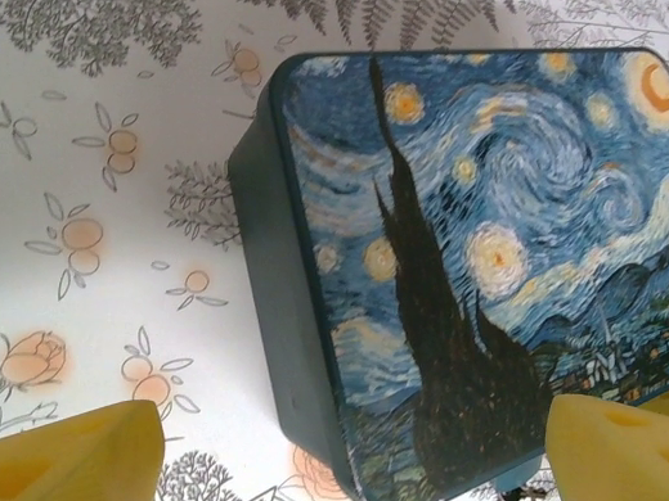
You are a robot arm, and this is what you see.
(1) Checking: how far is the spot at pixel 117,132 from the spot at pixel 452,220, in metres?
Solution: 0.126 m
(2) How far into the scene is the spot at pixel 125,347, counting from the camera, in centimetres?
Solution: 17.9 cm
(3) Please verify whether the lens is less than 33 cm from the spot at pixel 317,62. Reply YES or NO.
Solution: YES
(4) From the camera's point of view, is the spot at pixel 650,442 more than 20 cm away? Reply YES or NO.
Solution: NO
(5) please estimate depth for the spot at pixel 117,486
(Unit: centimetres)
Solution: 7.9 cm
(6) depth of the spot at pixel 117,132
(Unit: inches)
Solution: 7.3 in
